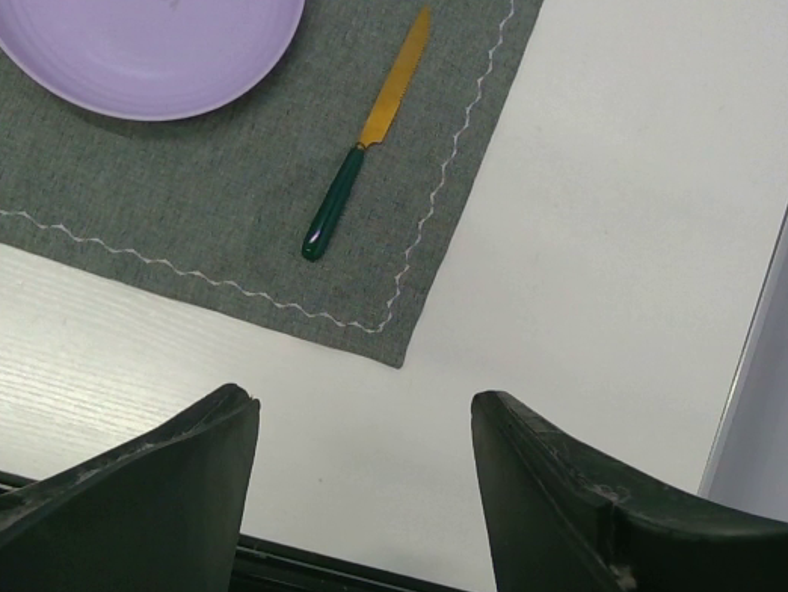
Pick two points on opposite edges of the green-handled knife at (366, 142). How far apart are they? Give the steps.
Physical size ≈ 19.1 cm
Edges: (307, 259), (430, 19)
Size in the image = √((430 − 307)² + (259 − 19)²) = 270 px
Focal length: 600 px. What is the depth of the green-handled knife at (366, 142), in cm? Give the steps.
Distance = focal length × physical size / size in the image = 600 × 19.1 / 270 = 42.4 cm
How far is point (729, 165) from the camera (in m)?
0.469
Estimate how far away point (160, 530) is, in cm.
8.5
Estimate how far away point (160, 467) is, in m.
0.089
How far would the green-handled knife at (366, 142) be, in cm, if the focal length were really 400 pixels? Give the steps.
Distance = focal length × physical size / size in the image = 400 × 19.1 / 270 = 28.3 cm
